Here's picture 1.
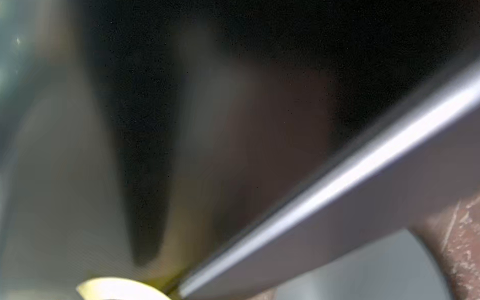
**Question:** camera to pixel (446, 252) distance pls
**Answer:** Somewhere near 22.1 cm.

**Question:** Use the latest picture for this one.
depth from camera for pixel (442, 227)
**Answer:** It's roughly 22.9 cm from the lens.

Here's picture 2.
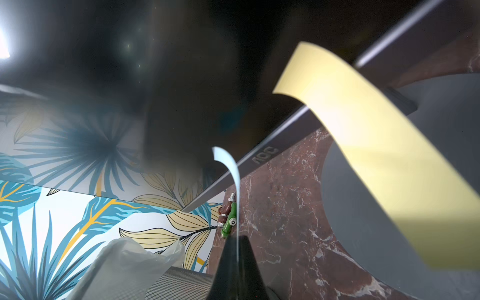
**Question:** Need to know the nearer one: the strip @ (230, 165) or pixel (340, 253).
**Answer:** That would be the strip @ (230, 165).

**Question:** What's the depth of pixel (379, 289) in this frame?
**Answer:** I'd say 17.0 cm.

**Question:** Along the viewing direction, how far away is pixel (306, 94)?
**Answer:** Approximately 6.4 cm.

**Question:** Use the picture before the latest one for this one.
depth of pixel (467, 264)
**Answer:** I'd estimate 20.6 cm.

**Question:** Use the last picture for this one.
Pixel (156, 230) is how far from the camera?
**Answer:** Close to 64.4 cm.

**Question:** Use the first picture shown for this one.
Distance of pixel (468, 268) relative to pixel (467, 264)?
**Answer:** Around 0.2 cm.

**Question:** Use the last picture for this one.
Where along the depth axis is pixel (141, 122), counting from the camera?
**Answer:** Estimated at 9.0 cm.

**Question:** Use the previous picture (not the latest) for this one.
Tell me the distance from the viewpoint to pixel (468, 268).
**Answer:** Roughly 20.4 cm.

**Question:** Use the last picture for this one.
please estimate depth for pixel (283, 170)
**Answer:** I'd estimate 38.5 cm.

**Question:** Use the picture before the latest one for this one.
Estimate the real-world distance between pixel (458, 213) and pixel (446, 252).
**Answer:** They're about 2.5 cm apart.

